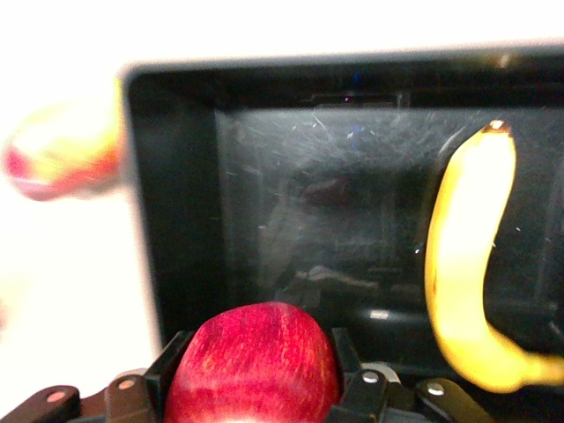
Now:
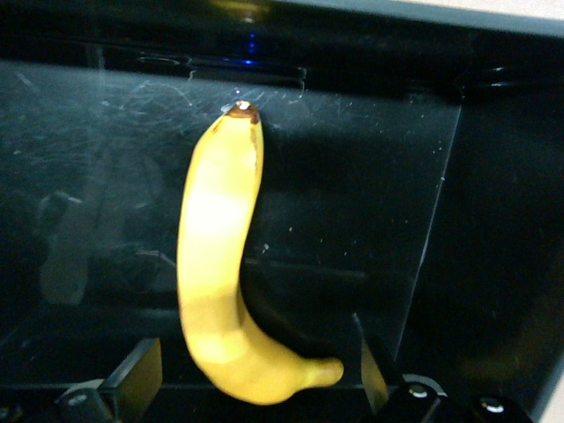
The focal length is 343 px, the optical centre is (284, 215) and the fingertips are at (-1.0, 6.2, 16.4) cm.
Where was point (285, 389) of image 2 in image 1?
[516, 378]
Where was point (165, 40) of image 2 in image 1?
[449, 79]
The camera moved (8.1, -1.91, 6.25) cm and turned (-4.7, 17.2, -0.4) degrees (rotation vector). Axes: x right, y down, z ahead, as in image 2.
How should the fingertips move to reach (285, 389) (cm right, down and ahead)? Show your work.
Match in image 1: (516, 378)
Lens distortion: small
With the camera's turn undone = (516, 378) rotated by (4.7, -17.2, 0.4) degrees = (383, 327)
Shift in x = 383 - 285 = 98 px
Pixels from centre = 383 - 284 = 99 px
Depth = (focal length * move right - pixels from centre * move ahead) / shift = (343 * 8.1 - 99 * 6.25) / 98 = (2778.3 - 618.75) / 98 = 2159.55 / 98 = 22.0 cm
Right of the camera = (x - centre x) * depth / focal length = (285 - 284) * 22.0 / 343 = 0.1 cm
Down from the camera = (y - centre y) * depth / focal length = (389 - 215) * 22.0 / 343 = 11.2 cm
From the fingertips = (right, down, depth) - fingertips = (0.1, 11.2, 22.0) - (-1.0, 6.2, 16.4) = (1.1, 5.0, 5.6) cm
Between the fingers? no
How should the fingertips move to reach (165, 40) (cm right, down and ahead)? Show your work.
Match in image 1: (449, 79)
Lens distortion: small
With the camera's turn undone = (449, 79) rotated by (4.7, -17.2, 0.4) degrees = (340, 60)
Shift in x = 340 - 165 = 175 px
Pixels from centre = 340 - 284 = 56 px
Depth = (focal length * move right - pixels from centre * move ahead) / shift = (343 * 8.1 - 56 * 6.25) / 175 = (2778.3 - 350) / 175 = 2428.3 / 175 = 13.9 cm
Right of the camera = (x - centre x) * depth / focal length = (165 - 284) * 13.9 / 343 = -4.8 cm
Down from the camera = (y - centre y) * depth / focal length = (40 - 215) * 13.9 / 343 = -7.1 cm
From the fingertips = (right, down, depth) - fingertips = (-4.8, -7.1, 13.9) - (-1.0, 6.2, 16.4) = (-3.8, -13.3, -2.5) cm
Between the fingers? no
